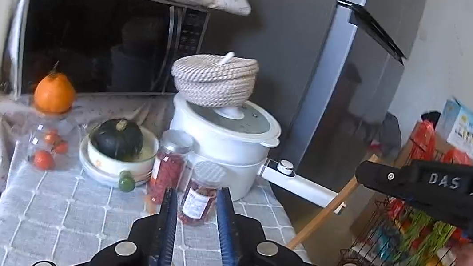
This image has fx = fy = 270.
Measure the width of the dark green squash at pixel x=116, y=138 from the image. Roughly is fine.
I'd estimate 11 cm.
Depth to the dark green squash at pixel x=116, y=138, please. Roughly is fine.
It's roughly 53 cm from the lens.
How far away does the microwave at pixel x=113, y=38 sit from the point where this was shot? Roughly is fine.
Close to 58 cm.
